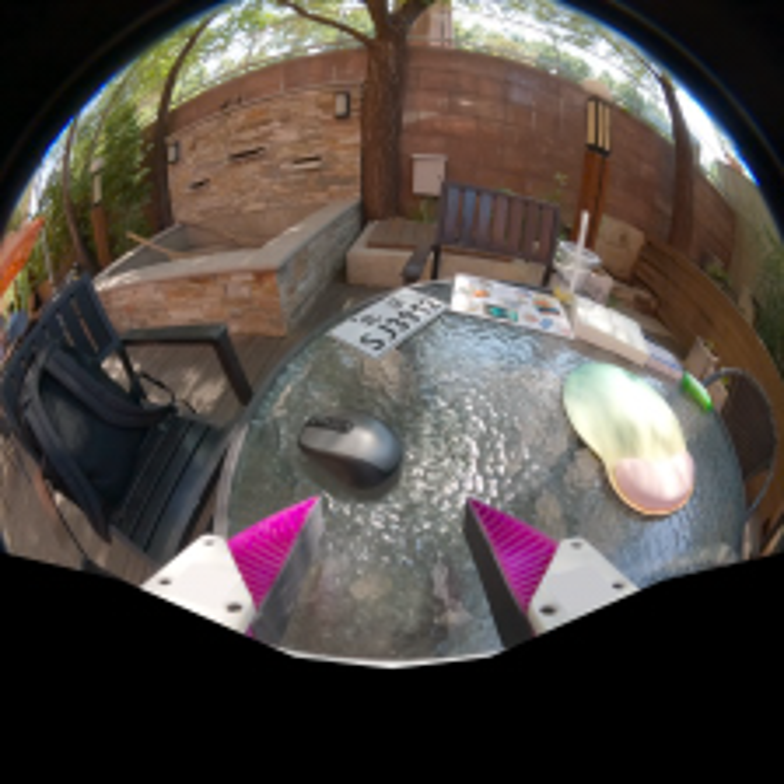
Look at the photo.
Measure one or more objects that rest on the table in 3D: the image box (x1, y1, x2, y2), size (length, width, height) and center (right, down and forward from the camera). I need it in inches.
1. black computer mouse: [298, 410, 402, 490], [3.3, 1.9, 1.4], [-1.4, 1.9, 9.8] in

